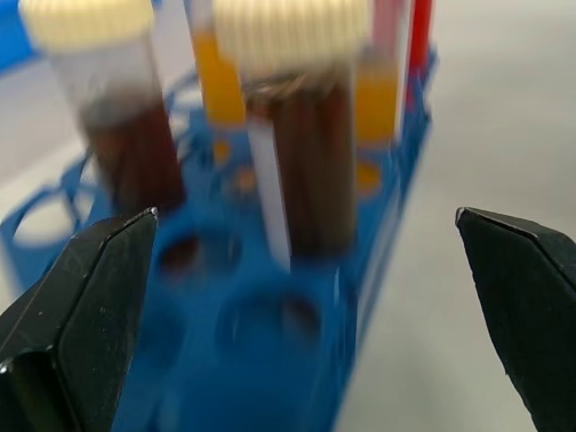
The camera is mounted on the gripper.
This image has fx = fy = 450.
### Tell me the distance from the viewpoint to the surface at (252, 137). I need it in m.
Approximately 0.116 metres.

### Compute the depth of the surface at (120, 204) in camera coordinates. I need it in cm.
I'd estimate 15.0 centimetres.

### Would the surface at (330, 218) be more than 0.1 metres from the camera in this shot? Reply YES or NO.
YES

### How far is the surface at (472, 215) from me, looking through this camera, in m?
I'd say 0.095 metres.

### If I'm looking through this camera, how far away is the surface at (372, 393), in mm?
The surface at (372, 393) sits about 148 millimetres away.

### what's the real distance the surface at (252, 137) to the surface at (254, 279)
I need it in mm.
43 millimetres or so.

